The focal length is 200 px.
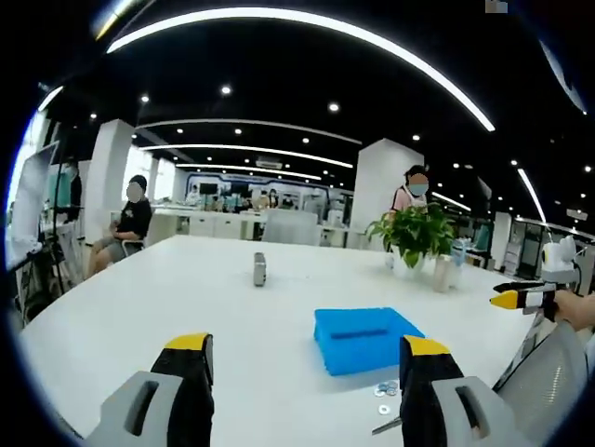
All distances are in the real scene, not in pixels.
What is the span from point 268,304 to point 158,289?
11.37 inches

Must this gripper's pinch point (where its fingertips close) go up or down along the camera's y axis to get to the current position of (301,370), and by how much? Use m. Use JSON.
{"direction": "down", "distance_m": 0.129}

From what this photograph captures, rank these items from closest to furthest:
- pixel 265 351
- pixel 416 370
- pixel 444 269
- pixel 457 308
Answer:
pixel 416 370 → pixel 265 351 → pixel 457 308 → pixel 444 269

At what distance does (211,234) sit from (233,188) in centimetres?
299.3

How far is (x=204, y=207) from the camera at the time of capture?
4885 mm

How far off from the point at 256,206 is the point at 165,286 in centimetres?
481.6

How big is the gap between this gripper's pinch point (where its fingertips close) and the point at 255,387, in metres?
0.168

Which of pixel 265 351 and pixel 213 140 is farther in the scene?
pixel 213 140

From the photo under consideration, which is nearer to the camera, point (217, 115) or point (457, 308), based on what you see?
point (457, 308)

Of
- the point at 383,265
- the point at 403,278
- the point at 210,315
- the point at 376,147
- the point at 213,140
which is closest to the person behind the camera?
the point at 210,315

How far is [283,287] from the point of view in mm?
548

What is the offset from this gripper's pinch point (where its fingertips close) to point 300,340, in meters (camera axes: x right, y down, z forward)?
(-0.017, 0.117, 0.204)

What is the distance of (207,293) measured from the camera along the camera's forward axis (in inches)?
16.64

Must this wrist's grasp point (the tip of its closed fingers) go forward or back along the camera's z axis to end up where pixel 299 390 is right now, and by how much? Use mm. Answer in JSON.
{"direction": "forward", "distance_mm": 88}

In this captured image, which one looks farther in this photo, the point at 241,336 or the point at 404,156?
the point at 404,156

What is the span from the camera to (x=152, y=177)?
4.340 m

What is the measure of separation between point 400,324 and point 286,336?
0.217 metres

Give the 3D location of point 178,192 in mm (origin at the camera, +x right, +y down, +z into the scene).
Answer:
(-4099, -1563, 5033)

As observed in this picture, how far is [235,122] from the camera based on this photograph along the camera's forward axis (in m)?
3.175

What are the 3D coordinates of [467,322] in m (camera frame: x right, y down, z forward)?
(0.445, 0.226, 0.381)

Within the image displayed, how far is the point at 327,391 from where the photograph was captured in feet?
0.674

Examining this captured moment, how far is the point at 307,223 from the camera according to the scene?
1.799 m

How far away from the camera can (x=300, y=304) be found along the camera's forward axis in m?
0.459

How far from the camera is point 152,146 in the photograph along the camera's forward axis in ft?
11.382

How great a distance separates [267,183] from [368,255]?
4.463m

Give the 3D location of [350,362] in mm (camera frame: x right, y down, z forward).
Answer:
(59, 168, 233)

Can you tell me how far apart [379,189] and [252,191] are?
11.136 feet
